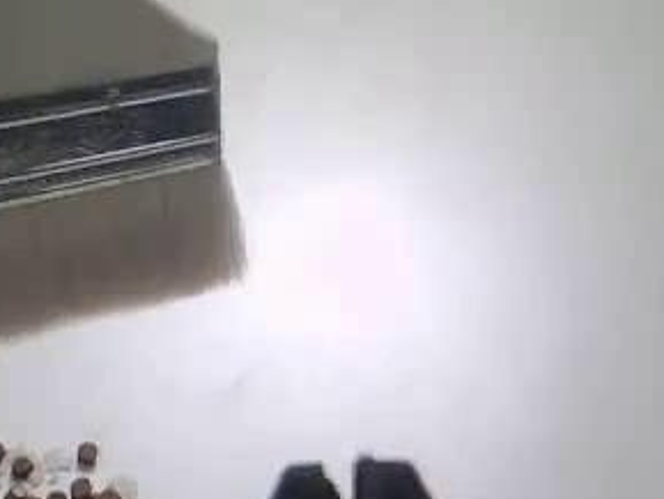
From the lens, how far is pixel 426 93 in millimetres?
630

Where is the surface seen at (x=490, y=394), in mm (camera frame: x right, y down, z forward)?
(63, 58, 450)

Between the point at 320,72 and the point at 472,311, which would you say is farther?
the point at 320,72

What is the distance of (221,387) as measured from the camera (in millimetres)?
434

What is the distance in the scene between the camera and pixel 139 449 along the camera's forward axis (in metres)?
0.404

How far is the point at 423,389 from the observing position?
0.448 m

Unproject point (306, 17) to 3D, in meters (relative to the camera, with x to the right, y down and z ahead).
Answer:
(-0.015, -0.140, 0.681)

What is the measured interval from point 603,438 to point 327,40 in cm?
31.4

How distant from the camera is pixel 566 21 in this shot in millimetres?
725

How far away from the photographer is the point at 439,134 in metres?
0.598

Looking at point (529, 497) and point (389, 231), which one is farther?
point (389, 231)

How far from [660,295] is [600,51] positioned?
0.234 metres

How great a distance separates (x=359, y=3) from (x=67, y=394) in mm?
370

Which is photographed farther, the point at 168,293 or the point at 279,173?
the point at 279,173

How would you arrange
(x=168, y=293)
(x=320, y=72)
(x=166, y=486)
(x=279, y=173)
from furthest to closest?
(x=320, y=72), (x=279, y=173), (x=168, y=293), (x=166, y=486)

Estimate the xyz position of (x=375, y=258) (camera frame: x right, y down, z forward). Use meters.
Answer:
(0.020, 0.004, 0.508)

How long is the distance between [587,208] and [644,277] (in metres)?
0.054

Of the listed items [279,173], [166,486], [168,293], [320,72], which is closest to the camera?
[166,486]

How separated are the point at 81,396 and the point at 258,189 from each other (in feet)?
0.506

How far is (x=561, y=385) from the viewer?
0.461m

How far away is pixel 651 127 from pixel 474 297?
201 millimetres

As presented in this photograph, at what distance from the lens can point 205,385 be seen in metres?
0.433

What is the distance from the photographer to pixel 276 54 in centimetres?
64.2
